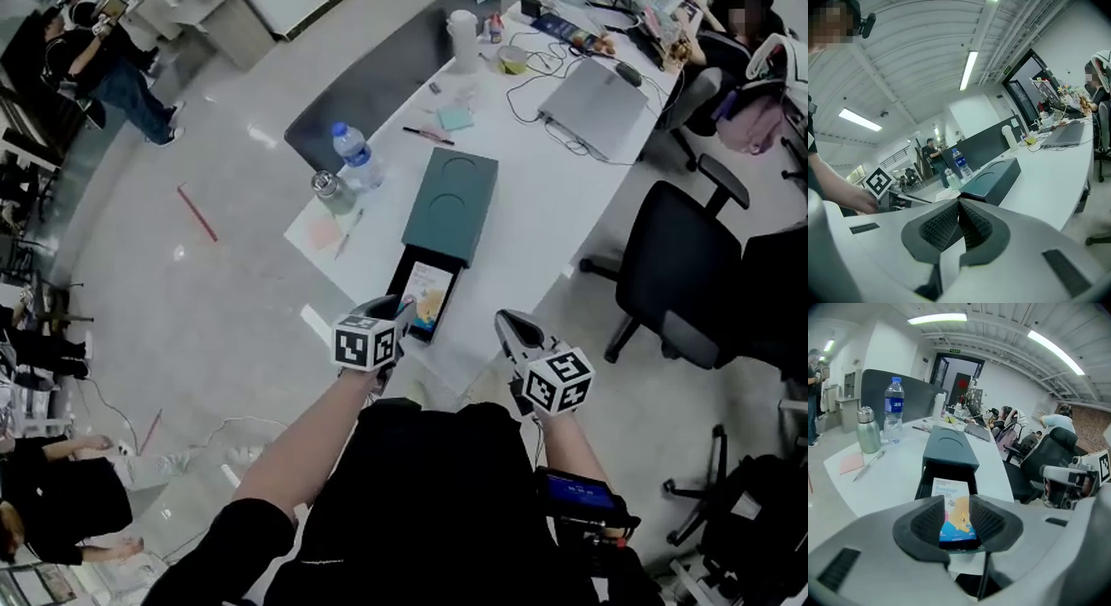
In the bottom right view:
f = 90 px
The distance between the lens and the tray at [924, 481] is 7 inches.
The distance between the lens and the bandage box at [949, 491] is 8 inches.
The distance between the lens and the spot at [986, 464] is 15 inches.
